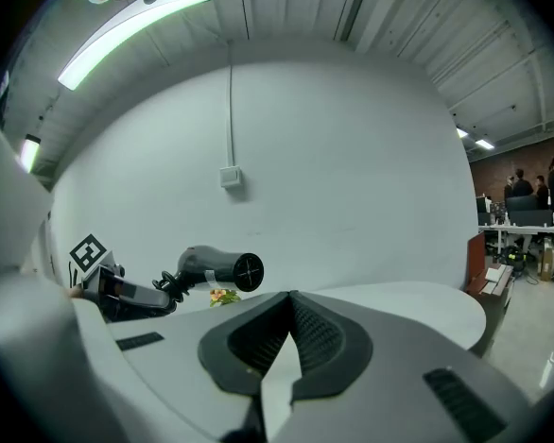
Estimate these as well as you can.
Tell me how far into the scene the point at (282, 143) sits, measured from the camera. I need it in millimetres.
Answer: roughly 628 millimetres
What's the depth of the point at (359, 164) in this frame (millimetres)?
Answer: roughly 614 millimetres
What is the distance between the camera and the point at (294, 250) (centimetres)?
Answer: roughly 62.4 centimetres
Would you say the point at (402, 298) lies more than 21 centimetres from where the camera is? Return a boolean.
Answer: true
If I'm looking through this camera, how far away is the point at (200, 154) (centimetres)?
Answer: roughly 64.3 centimetres
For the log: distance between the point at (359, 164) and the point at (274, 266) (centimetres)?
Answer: roughly 64.1 centimetres
